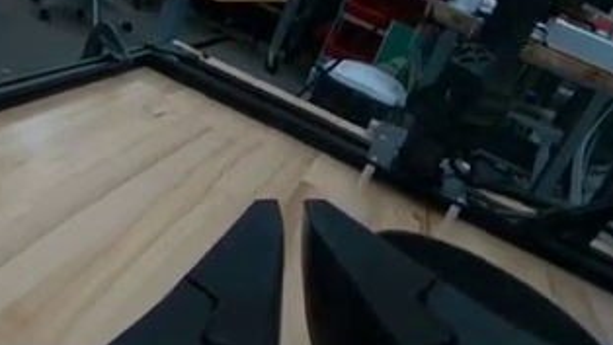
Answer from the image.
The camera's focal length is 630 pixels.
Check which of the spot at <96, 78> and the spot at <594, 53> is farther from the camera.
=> the spot at <594, 53>
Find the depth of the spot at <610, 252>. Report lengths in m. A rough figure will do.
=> ~0.86 m
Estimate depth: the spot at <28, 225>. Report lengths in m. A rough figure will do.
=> ~0.41 m
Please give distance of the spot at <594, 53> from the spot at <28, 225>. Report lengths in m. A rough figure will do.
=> ~2.44 m
